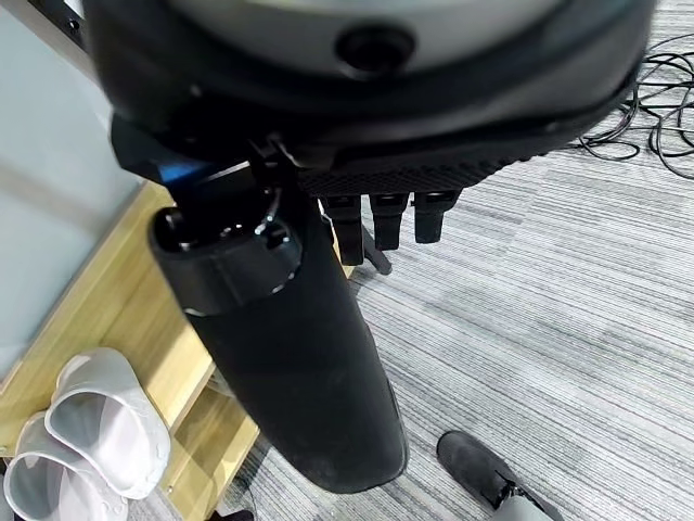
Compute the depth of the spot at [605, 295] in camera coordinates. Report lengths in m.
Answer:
0.564 m
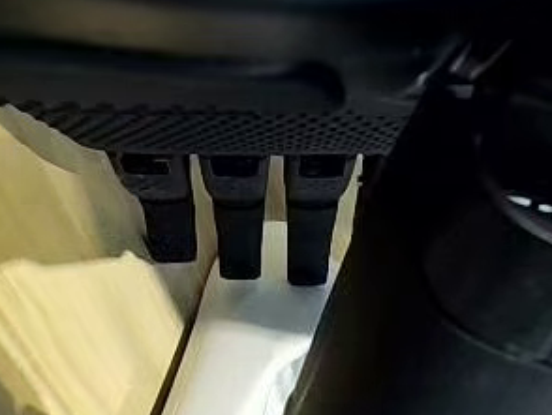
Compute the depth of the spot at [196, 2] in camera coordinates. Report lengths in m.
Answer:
0.049 m
